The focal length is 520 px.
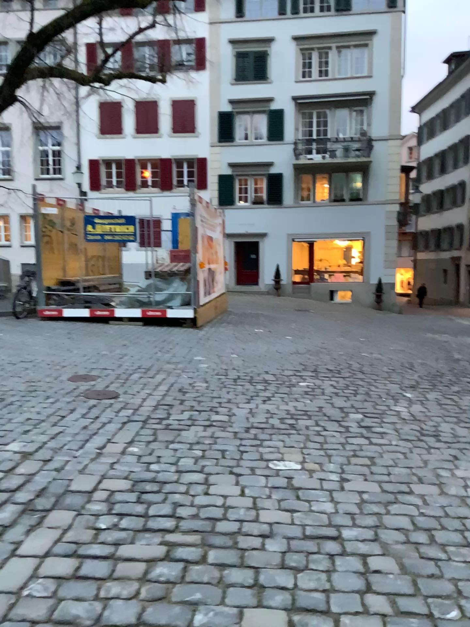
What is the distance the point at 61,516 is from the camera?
8.38ft

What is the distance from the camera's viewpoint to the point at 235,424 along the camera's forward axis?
4.02 m

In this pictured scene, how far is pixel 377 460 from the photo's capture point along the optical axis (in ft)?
10.9

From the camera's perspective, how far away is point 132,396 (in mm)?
4625

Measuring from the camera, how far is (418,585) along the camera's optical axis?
2078 mm

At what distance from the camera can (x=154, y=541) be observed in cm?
236

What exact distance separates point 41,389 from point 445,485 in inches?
137

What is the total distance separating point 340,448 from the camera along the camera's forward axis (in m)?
3.55

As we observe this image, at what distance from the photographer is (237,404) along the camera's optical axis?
4.54 metres

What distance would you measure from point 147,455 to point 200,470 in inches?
16.3

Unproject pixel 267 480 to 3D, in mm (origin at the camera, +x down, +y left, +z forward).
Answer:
(1010, -191, 3018)

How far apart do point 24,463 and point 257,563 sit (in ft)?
5.56

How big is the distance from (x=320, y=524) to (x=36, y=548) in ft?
4.31

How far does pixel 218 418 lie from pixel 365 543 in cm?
192

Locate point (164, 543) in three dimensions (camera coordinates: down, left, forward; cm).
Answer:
(107, 32, 234)

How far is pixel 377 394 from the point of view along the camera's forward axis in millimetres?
4867

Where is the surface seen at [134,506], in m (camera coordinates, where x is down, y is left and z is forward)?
(1.03, 0.51, 2.67)
